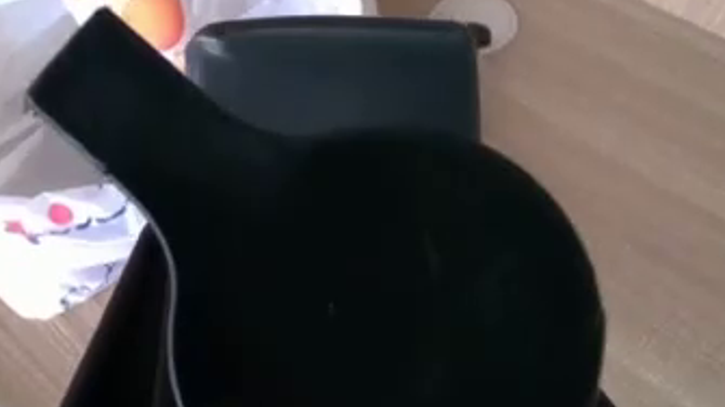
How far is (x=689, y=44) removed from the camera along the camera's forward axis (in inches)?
19.81

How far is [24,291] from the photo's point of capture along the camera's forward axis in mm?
392

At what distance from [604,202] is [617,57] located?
0.372ft

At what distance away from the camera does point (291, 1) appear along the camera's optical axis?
1.553 feet

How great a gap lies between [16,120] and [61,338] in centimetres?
16.9

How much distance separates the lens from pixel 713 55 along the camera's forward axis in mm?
497

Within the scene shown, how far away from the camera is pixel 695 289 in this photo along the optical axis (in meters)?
0.409

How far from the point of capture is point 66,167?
0.456m

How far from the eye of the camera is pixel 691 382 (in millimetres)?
382

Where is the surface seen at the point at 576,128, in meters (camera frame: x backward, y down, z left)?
(-0.469, -0.045, -0.129)

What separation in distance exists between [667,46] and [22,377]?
1.497ft

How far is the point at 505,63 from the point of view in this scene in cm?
50.0

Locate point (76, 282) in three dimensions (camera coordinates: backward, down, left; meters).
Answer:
(-0.393, 0.046, 0.167)

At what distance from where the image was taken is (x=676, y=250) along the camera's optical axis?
42.2 centimetres

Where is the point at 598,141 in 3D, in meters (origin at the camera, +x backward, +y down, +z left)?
(-0.462, -0.036, -0.140)

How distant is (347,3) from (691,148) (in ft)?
0.724

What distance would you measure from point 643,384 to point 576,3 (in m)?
0.272
